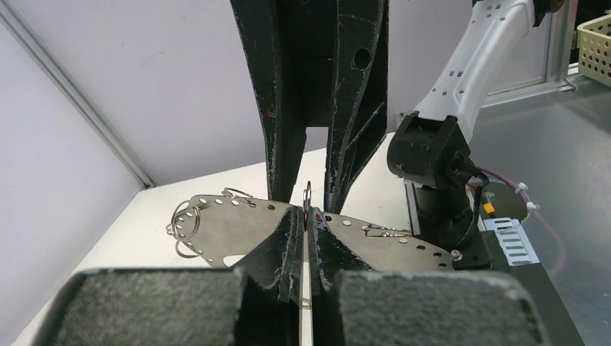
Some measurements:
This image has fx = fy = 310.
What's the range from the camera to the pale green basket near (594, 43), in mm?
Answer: about 516mm
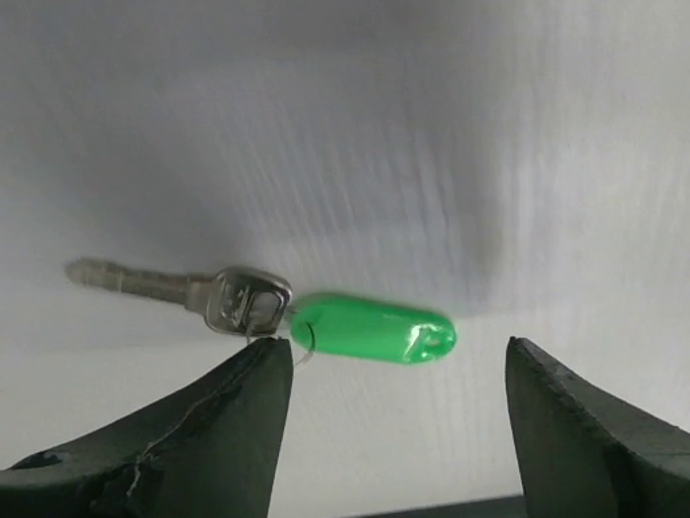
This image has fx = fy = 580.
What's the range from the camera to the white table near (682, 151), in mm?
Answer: about 116mm
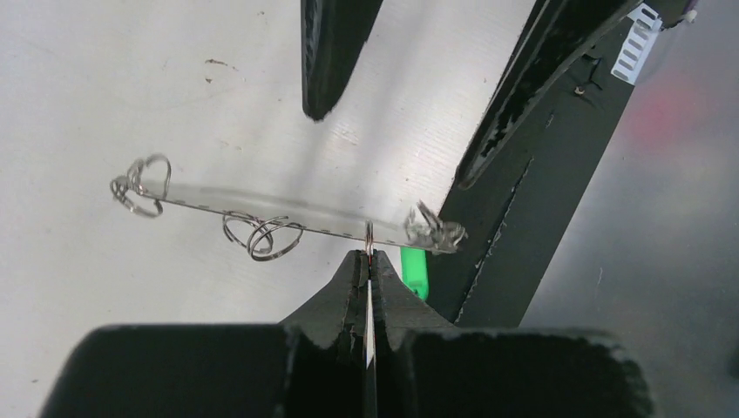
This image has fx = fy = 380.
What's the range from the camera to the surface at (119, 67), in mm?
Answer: about 306mm
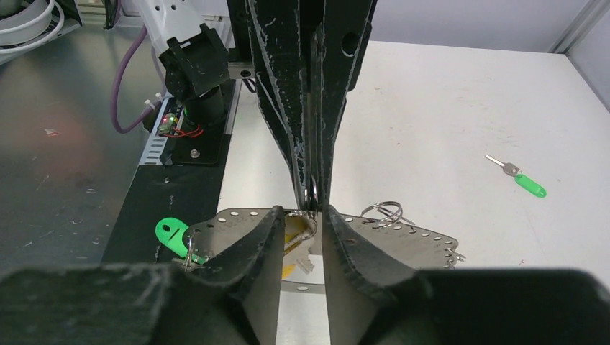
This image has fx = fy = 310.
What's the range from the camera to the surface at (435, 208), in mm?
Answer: about 443mm
